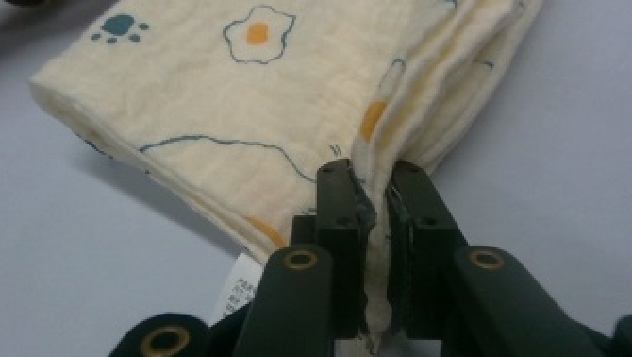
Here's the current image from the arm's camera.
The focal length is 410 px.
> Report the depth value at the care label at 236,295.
10.7 centimetres
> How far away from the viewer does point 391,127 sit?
10.5 centimetres
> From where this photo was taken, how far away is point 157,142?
14.5 centimetres
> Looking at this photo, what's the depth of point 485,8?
12.1 centimetres
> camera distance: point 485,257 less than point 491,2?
yes
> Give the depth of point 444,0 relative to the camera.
13.2 centimetres
